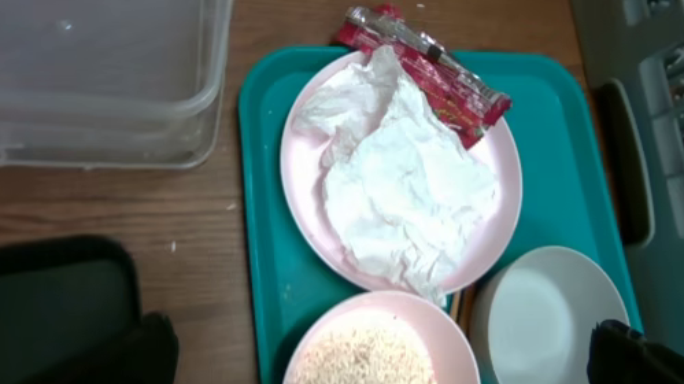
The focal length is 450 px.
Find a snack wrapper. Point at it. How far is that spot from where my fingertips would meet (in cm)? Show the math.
Where the fingertips would meet: pixel (380, 337), depth ≈ 9.5 cm
Snack wrapper: pixel (422, 58), depth ≈ 31.8 cm
Forward = object depth − fingertip depth = 31.8 − 9.5 = 22.3 cm
Right of the fingertips ≈ 2.8 cm
Down from the fingertips ≈ -12.0 cm
Distance = √(forward² + right² + down²) = √(22.3² + 2.8² + (-12.0)²) = 25.5 cm
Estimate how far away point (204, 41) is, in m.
0.308
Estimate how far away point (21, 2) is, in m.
0.277
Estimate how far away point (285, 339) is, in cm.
28.3
